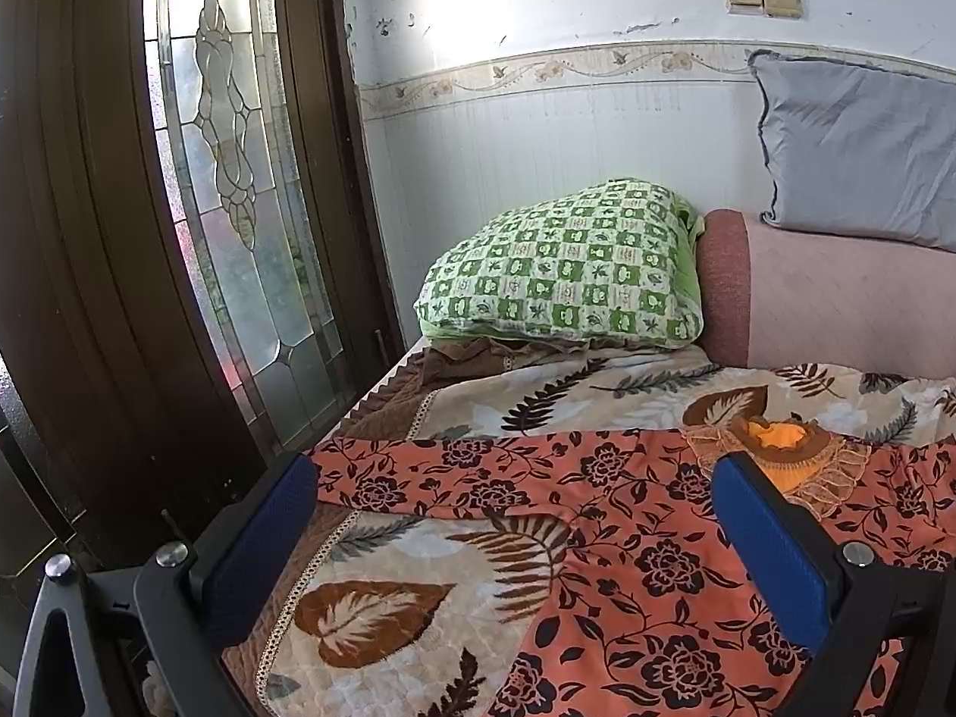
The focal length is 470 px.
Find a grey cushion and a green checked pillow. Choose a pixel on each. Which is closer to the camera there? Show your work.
Grey cushion: pixel (869, 153), depth: about 66.2 cm
Green checked pillow: pixel (599, 262), depth: about 77.0 cm
Comparison: 66.2 < 77.0
Closer: grey cushion
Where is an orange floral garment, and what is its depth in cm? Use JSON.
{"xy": [654, 666], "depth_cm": 29.4}
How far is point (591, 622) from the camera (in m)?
0.345
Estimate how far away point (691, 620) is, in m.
0.327
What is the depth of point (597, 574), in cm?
40.0
